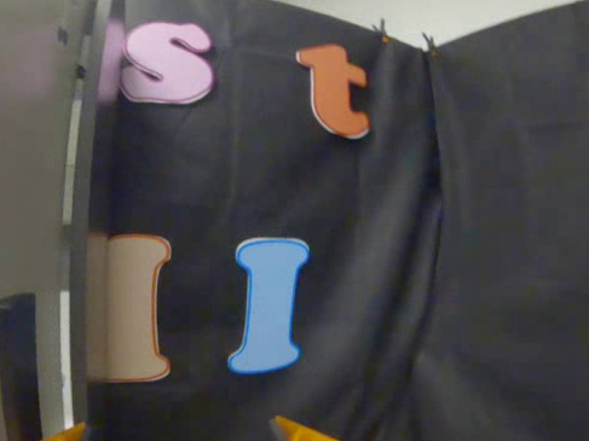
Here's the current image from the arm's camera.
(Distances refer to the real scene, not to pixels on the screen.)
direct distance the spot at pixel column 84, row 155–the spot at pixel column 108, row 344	47.6 cm.
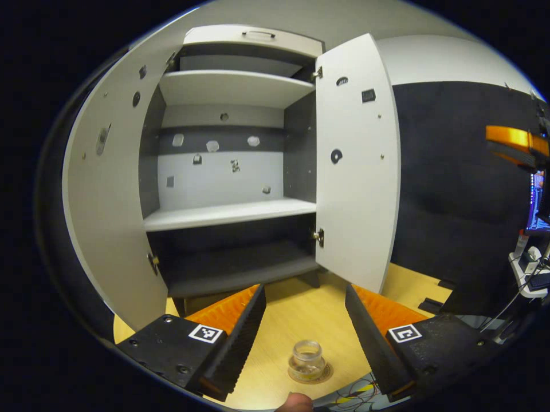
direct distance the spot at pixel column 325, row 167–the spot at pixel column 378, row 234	23.5 cm.
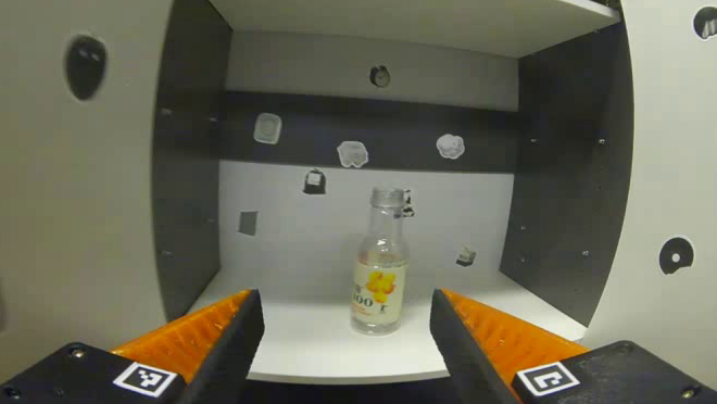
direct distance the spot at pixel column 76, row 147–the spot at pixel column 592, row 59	52.1 cm.
